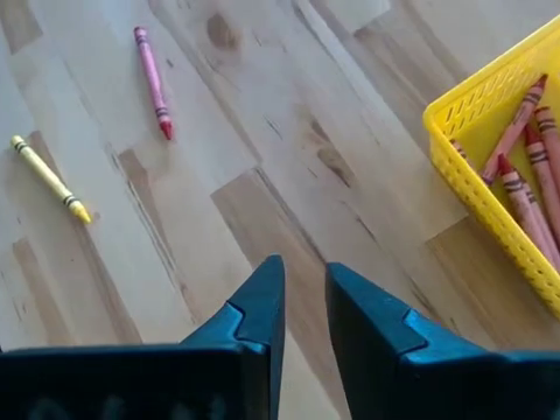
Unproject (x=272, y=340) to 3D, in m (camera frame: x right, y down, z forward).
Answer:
(-0.001, 0.023, 0.067)

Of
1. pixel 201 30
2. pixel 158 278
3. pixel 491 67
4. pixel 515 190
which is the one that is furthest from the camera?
pixel 201 30

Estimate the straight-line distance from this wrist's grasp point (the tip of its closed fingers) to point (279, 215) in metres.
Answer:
0.141

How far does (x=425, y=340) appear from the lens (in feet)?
0.209

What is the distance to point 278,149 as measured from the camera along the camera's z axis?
0.256 m

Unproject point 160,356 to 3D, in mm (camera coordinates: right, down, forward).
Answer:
(-12, 14, 36)

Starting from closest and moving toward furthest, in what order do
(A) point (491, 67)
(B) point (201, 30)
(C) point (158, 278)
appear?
(A) point (491, 67) → (C) point (158, 278) → (B) point (201, 30)

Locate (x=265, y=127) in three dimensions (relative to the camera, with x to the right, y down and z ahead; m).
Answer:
(-0.010, -0.056, 0.260)

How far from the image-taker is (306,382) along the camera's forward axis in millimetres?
230

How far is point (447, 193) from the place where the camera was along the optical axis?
23.6 centimetres

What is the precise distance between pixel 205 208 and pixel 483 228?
0.177 m

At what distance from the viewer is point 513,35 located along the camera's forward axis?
245mm

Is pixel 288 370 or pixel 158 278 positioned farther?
pixel 158 278

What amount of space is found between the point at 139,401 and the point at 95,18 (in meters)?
0.335

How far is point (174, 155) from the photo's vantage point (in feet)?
0.872

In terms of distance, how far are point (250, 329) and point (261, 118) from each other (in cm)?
21.3

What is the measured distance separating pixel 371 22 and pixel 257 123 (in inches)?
4.14

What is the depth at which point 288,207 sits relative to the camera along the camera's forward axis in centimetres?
24.9

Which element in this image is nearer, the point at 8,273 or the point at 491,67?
the point at 491,67

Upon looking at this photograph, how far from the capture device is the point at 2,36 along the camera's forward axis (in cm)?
30.4

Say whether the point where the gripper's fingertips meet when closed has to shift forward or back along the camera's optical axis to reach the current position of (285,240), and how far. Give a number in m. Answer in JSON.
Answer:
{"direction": "forward", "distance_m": 0.136}

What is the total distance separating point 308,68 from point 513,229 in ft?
0.540

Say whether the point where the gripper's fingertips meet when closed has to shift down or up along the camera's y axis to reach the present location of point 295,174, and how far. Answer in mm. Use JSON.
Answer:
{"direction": "up", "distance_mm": 42}

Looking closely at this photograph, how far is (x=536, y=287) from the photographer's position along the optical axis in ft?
0.701

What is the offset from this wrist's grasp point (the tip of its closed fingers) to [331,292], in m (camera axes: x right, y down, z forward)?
(0.003, 0.002, -0.013)

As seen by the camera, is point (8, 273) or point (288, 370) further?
point (8, 273)

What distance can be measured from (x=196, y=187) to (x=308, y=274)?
0.317 feet
